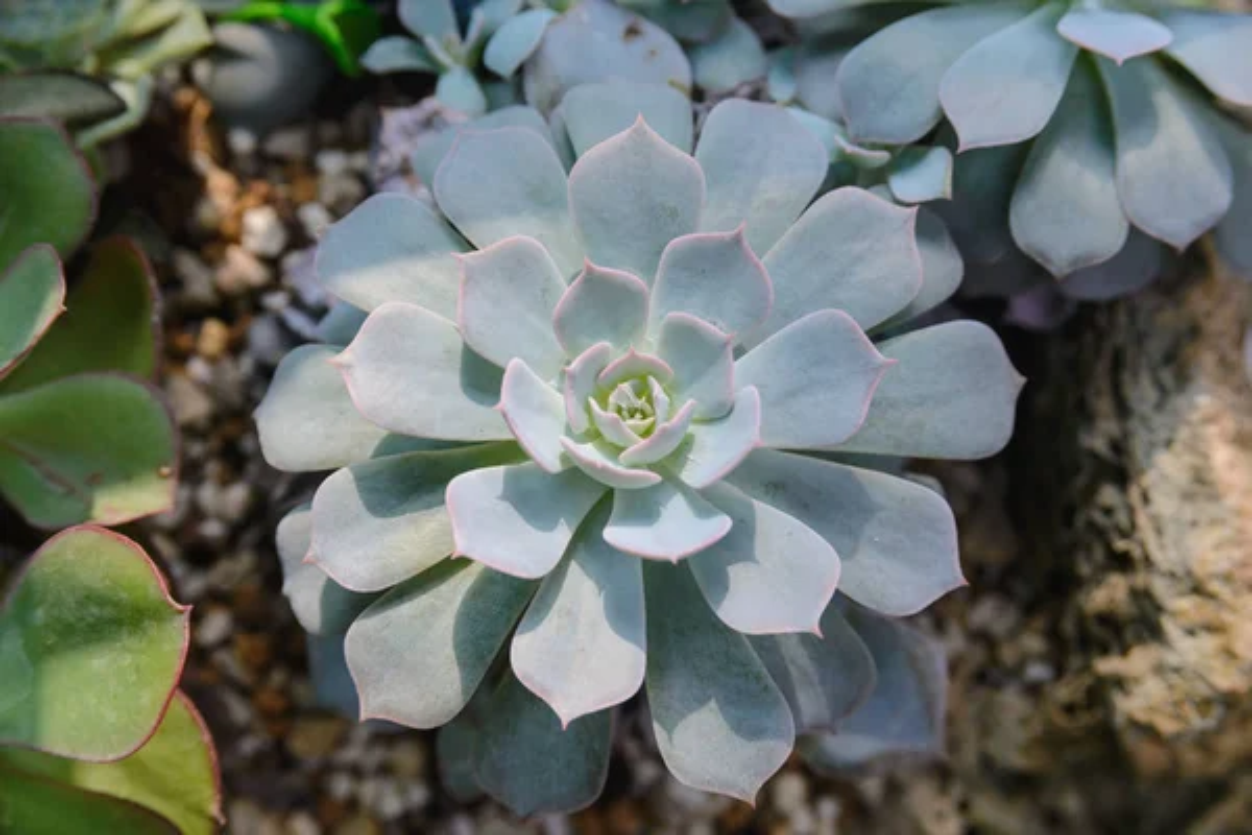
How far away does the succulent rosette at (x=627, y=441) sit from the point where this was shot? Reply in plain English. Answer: Maybe 321 mm.
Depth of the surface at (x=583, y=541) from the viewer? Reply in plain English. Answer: 327 mm or so.
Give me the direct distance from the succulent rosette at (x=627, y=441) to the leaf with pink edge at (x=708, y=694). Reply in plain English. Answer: 52 mm or so.
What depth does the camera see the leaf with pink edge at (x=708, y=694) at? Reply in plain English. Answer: Its depth is about 324 mm.
